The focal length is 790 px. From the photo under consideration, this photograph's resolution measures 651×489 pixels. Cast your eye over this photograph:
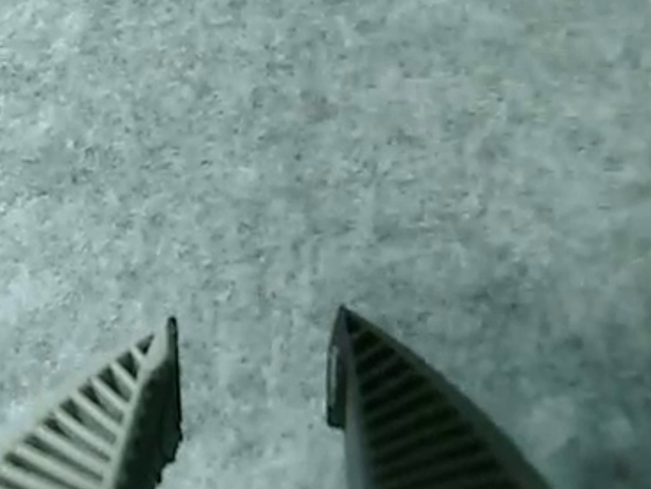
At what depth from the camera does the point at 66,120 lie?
199 millimetres

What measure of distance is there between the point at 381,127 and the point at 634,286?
5.9 centimetres

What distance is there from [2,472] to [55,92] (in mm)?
133

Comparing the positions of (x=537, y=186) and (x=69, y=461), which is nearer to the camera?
(x=69, y=461)

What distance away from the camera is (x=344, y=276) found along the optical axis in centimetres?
16.6

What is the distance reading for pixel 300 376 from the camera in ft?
0.54

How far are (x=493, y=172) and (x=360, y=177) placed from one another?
27 millimetres

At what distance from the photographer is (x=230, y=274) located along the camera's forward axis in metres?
0.17

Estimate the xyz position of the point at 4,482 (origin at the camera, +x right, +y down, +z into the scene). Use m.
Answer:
(-0.037, 0.028, 0.091)

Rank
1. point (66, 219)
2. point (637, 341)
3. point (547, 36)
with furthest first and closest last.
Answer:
point (66, 219), point (547, 36), point (637, 341)

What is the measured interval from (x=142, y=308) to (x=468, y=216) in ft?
0.24

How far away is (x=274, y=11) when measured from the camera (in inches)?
7.48

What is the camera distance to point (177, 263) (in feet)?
0.59

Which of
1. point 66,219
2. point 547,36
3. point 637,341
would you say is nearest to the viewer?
point 637,341

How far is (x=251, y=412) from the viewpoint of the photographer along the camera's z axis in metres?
0.16

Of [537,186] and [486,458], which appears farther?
[537,186]

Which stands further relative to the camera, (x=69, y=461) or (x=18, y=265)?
(x=18, y=265)

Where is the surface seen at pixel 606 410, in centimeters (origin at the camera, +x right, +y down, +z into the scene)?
(4.9, 2.9, 14.6)

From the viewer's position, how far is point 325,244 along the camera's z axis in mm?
170

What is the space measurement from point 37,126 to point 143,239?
1.87 inches

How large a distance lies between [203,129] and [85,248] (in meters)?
0.04

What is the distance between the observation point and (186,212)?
0.596ft

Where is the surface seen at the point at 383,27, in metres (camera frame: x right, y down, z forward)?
(0.013, -0.049, 0.180)
